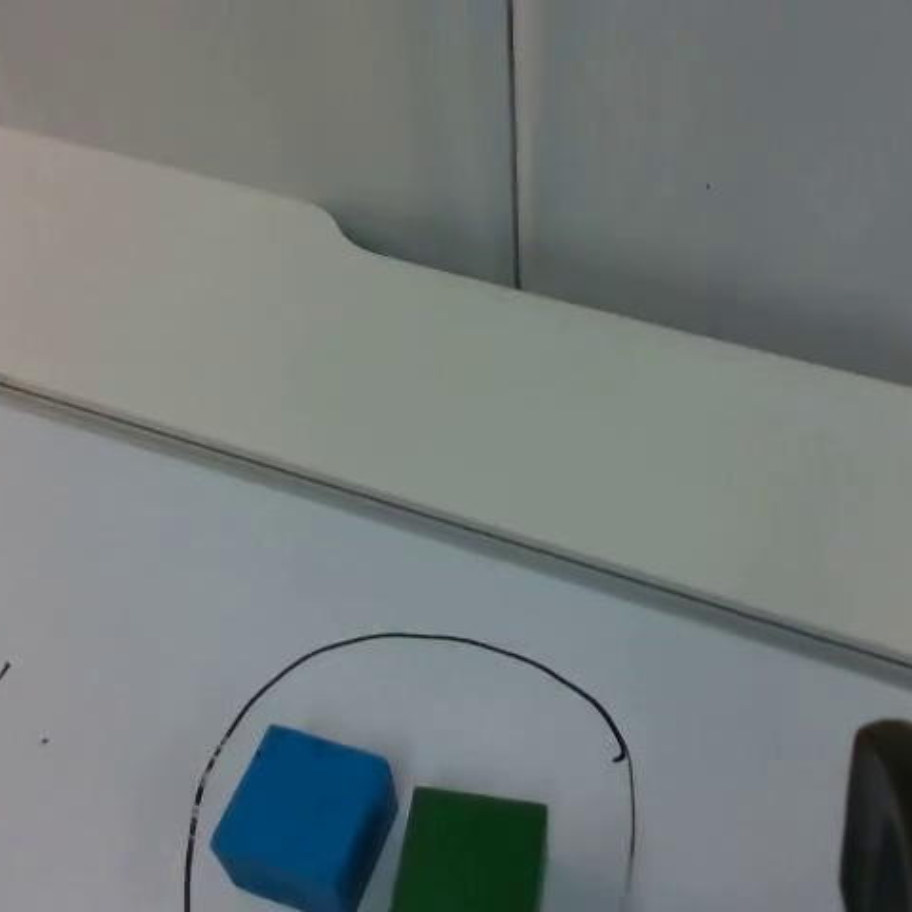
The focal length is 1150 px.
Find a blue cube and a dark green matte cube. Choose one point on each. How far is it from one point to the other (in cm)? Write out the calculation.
Blue cube: pixel (301, 831), depth ~ 42.0 cm
Dark green matte cube: pixel (475, 846), depth ~ 41.4 cm
Offset across the image ~ 6.3 cm
Depth offset = 42.0 - 41.4 = 0.6 cm
Straight-line distance = sqrt(offset across the image**2 + depth offset**2) = sqrt(6.3**2 + 0.6**2) = 6.3 cm
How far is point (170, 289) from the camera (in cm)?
68.3
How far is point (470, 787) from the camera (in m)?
0.483
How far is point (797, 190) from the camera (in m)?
0.596
